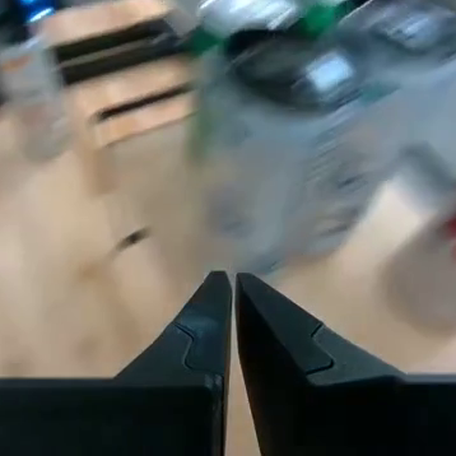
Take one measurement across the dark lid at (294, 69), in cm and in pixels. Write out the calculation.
Real size ≈ 4.9 cm
Edge pixels: (225, 55), (358, 82)
Size in the image = √((358 − 225)² + (82 − 55)²) = 136 px
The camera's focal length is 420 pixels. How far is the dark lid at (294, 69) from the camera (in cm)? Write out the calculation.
Distance = focal length × real size ÷ size in the image = 420 × 4.9 ÷ 136 = 15.1 cm
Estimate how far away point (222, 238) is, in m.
0.213
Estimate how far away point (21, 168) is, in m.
0.507
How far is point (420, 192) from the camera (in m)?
0.321
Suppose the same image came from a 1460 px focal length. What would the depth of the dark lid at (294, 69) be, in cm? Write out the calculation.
Distance = focal length × real size ÷ size in the image = 1460 × 4.9 ÷ 136 = 52.6 cm
